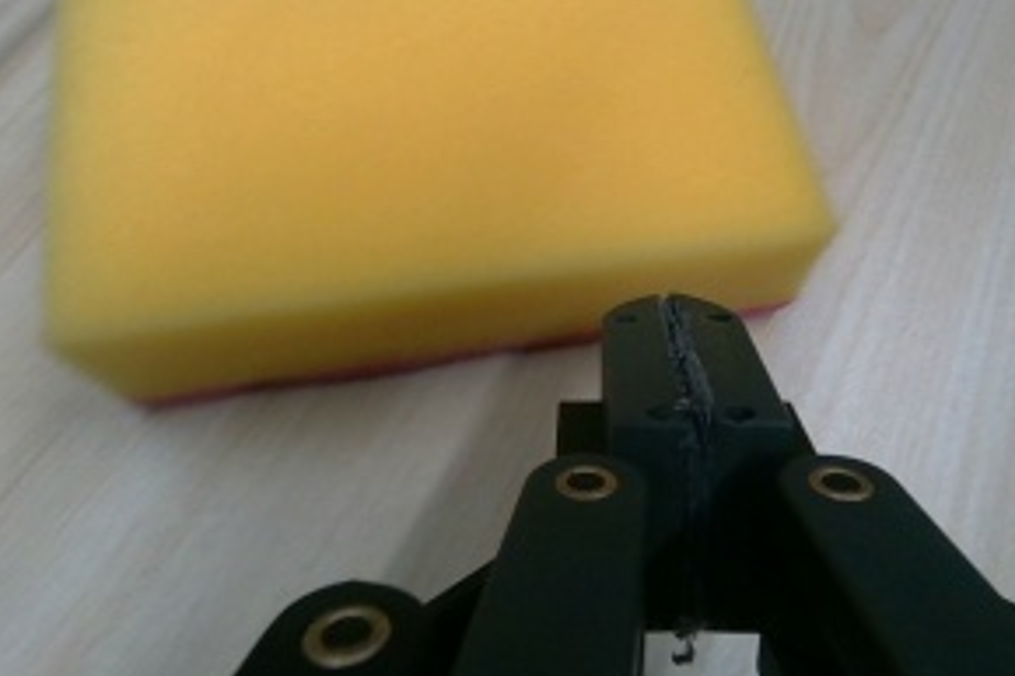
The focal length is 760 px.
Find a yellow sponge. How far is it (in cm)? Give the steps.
Pixel: (425, 138)
Endpoints: (53, 168), (802, 150)
Apparent size = √((802 - 53)² + (168 - 150)²) = 749 px
Actual size ≈ 11.0 cm
Distance = focal length × actual size / apparent size = 760 × 11.0 / 749 = 11.2 cm
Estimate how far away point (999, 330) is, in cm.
14.8
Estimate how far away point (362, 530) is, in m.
0.117
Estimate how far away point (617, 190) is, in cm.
11.3
